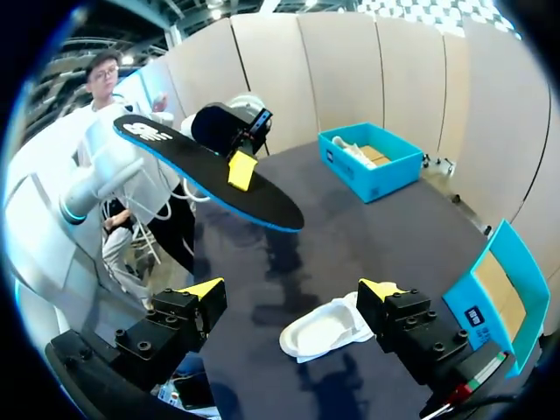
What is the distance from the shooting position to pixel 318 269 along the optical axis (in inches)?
19.10

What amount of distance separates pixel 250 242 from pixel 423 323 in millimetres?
575

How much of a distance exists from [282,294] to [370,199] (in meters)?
0.430

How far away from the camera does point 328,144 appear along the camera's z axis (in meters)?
0.713

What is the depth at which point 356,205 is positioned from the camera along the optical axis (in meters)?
0.619

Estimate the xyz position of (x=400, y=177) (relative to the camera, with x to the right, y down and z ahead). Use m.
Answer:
(0.400, -0.141, 0.588)

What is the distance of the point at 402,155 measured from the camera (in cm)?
66.9

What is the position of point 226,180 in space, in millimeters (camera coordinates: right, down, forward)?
(-64, -34, 169)

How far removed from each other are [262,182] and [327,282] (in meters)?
0.339

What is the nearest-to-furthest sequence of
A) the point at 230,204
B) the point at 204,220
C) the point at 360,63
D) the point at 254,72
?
the point at 230,204
the point at 204,220
the point at 254,72
the point at 360,63

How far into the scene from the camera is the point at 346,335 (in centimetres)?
26.9

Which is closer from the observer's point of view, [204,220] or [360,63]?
[204,220]

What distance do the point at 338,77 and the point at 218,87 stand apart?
3.922 feet

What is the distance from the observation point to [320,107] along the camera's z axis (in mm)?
1764

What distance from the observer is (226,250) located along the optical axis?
1.932ft

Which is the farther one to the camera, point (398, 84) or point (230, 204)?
point (398, 84)

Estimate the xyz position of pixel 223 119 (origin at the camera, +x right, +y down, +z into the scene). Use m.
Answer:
(-0.096, -0.134, 0.221)

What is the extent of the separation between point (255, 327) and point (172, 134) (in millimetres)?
444

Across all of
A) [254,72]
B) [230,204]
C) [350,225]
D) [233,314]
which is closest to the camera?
[230,204]

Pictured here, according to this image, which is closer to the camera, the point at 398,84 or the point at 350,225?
the point at 350,225

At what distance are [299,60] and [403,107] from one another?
50.25 inches

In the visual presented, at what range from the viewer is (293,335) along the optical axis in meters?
0.302

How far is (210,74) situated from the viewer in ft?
3.781
